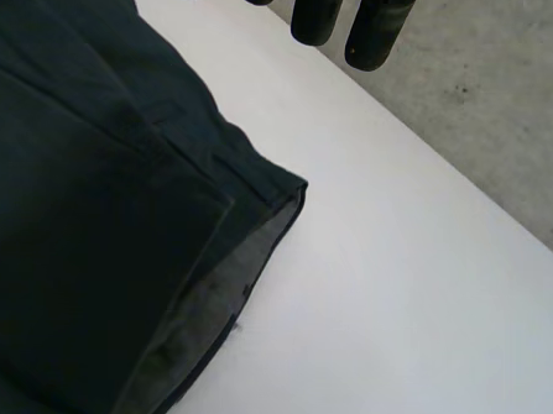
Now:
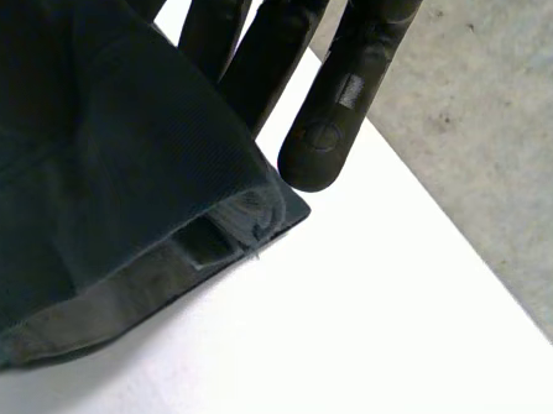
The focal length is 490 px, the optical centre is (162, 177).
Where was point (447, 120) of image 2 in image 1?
[464, 90]
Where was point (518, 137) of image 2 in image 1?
[545, 95]
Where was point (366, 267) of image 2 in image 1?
[416, 240]
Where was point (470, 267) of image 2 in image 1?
[520, 239]
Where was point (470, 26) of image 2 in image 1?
out of view
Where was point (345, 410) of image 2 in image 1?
[433, 392]
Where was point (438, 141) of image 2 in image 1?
[458, 113]
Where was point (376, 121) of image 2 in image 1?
[390, 104]
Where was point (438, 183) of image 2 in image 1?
[466, 157]
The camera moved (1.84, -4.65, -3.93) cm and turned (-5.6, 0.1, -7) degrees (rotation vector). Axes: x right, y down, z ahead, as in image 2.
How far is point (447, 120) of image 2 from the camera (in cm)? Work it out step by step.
Match in image 1: (464, 90)
Lens distortion: small
Corrected for the turn = (464, 90) rotated by (5.6, -0.1, 7) degrees = (480, 78)
Disparity in y = 78 - 120 = -42 px
Pixels from centre = 78 - 177 = -99 px
Depth = (focal length * move down - pixels from centre * move ahead) / disparity = (490 * (-4.65) - (-99) * (-3.93)) / (-42) = (-2278.5 - 389.07) / (-42) = -2667.57 / (-42) = 63.5 cm
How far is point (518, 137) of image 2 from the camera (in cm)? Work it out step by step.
Match in image 1: (545, 95)
Lens distortion: too large to triangulate
Estimated depth ~ 58.7 cm
